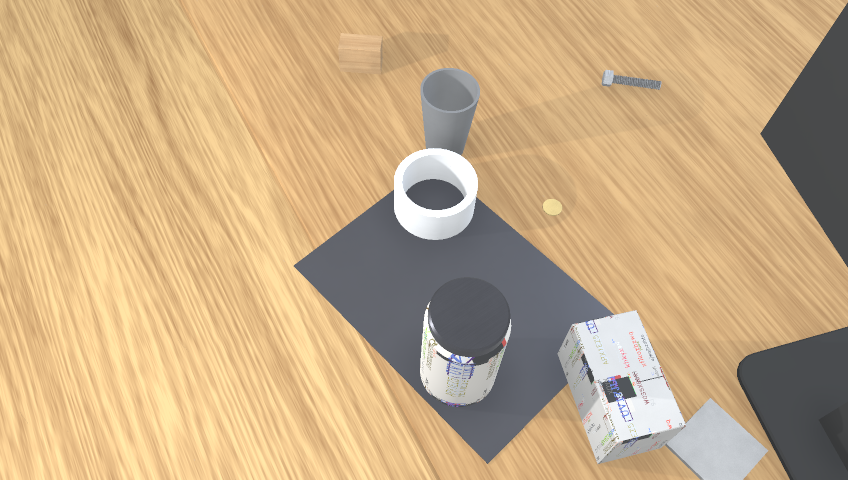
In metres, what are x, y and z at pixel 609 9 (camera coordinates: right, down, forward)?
(0.264, -0.328, 1.055)

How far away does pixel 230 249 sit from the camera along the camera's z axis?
1630mm

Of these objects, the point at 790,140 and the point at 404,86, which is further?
the point at 404,86

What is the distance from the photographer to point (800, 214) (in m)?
0.88

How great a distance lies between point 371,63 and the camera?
95.9 centimetres

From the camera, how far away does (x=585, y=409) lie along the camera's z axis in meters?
0.73

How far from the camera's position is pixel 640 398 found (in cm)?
67.9

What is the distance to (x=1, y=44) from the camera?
1918 millimetres

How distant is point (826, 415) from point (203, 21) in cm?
89.1

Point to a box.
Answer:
[619,387]

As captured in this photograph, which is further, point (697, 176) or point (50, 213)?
point (50, 213)

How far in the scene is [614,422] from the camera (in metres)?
0.67

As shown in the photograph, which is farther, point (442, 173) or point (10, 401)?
point (10, 401)

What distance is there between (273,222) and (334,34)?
28.92 inches

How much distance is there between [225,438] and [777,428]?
1.02 metres

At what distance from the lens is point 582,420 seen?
0.74m

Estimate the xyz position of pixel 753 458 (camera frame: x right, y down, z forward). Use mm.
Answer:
(324, 215, 727)

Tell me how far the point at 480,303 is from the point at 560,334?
180 millimetres

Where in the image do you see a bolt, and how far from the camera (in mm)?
(628, 81), 967 mm
